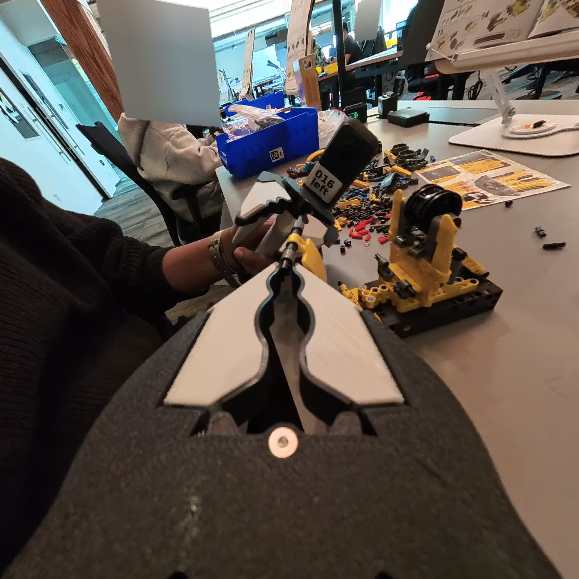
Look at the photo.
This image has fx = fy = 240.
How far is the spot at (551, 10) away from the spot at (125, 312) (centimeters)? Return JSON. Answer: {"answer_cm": 67.8}
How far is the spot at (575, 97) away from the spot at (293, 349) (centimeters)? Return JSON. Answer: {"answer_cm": 341.7}
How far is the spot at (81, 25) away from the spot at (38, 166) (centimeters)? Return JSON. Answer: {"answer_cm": 296.9}
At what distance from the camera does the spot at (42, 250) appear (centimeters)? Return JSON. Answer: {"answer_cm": 25.6}
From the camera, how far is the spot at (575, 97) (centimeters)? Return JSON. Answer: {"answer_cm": 203.2}
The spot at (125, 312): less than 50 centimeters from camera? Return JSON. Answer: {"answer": true}
